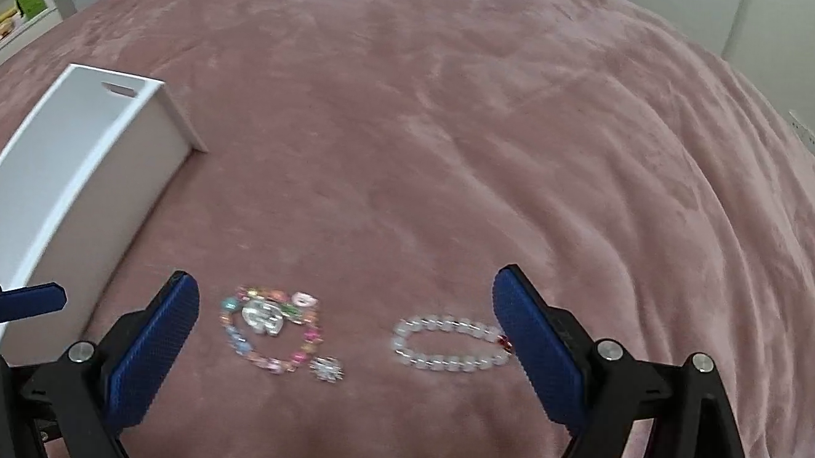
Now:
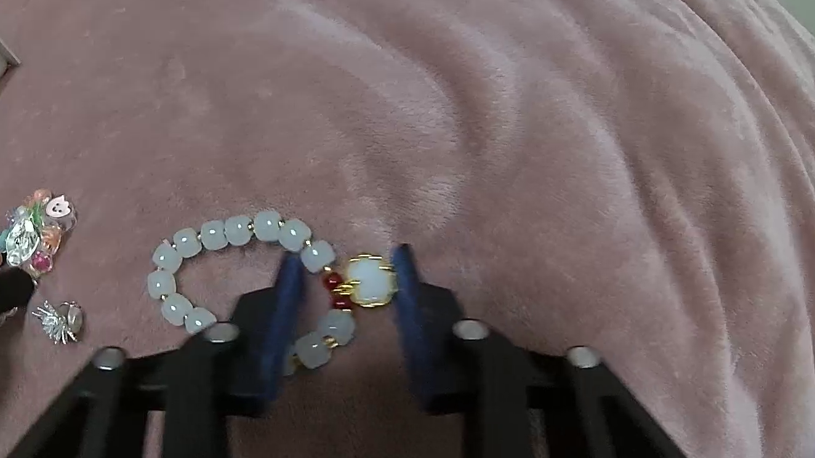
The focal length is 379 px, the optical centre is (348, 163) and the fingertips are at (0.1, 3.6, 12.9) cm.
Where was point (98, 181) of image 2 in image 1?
[342, 278]
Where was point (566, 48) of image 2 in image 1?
[616, 222]
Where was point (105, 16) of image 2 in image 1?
[304, 137]
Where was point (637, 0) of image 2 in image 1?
[666, 181]
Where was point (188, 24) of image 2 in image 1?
[390, 171]
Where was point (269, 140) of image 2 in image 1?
[463, 268]
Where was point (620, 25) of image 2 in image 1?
[649, 204]
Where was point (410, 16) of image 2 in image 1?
[536, 196]
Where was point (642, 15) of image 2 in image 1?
[665, 196]
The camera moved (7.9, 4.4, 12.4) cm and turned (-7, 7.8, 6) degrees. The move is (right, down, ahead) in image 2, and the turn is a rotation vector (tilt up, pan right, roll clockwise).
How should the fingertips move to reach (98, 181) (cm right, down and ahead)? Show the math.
In image 1: (342, 278)
Lens distortion: too large to triangulate
Depth: about 14.1 cm
Right of the camera: about -11.0 cm
Down from the camera: about 0.8 cm
Offset = (right, down, depth) - fingertips = (-11.0, 0.8, 14.1) - (0.1, 3.6, 12.9) = (-11.1, -2.8, 1.2) cm
Is that point where the fingertips would close? no
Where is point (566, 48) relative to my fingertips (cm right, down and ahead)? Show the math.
In image 1: (616, 222)
Lens distortion: too large to triangulate
Depth: about 13.8 cm
Right of the camera: about 9.4 cm
Down from the camera: about -4.9 cm
Offset = (right, down, depth) - fingertips = (9.4, -4.9, 13.8) - (0.1, 3.6, 12.9) = (9.3, -8.5, 0.9) cm
Is that point where the fingertips would close? no
